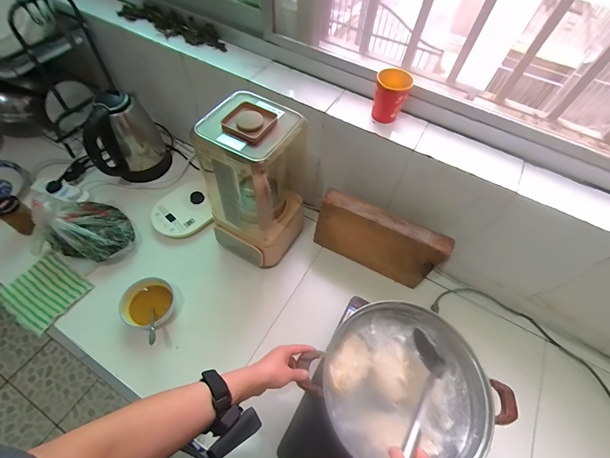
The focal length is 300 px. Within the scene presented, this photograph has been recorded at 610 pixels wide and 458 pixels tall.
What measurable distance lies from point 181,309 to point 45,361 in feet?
3.235

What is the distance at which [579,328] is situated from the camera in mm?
714

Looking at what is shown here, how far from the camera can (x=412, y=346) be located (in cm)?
61.0

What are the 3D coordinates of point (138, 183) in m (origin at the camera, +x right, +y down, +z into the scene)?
(-0.513, -0.140, 0.932)

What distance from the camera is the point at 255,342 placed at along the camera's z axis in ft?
2.417

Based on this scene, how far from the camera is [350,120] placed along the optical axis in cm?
65.5

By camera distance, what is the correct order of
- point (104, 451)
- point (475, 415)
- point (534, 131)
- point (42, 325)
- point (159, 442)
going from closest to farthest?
point (104, 451) → point (159, 442) → point (475, 415) → point (534, 131) → point (42, 325)

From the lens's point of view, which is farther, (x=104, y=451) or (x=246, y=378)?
(x=246, y=378)

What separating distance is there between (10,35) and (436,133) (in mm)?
1046

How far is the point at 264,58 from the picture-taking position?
0.786m

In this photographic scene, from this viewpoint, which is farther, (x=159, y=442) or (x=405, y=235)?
(x=405, y=235)

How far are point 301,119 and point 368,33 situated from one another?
39.6 cm

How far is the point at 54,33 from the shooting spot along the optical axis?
0.745 m

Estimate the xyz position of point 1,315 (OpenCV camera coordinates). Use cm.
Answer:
(-131.9, 37.6, 131.1)

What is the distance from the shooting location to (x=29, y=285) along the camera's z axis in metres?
0.729

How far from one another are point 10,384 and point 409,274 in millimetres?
1602

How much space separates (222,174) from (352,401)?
48.2 centimetres

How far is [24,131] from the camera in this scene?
2.988ft

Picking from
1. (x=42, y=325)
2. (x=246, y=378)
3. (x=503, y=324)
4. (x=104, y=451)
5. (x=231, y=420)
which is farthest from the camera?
(x=503, y=324)

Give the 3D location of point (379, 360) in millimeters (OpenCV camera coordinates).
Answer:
(148, 259, 597)

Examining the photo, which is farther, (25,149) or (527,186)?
(25,149)

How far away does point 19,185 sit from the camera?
869 millimetres

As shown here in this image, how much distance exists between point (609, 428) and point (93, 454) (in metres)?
0.975
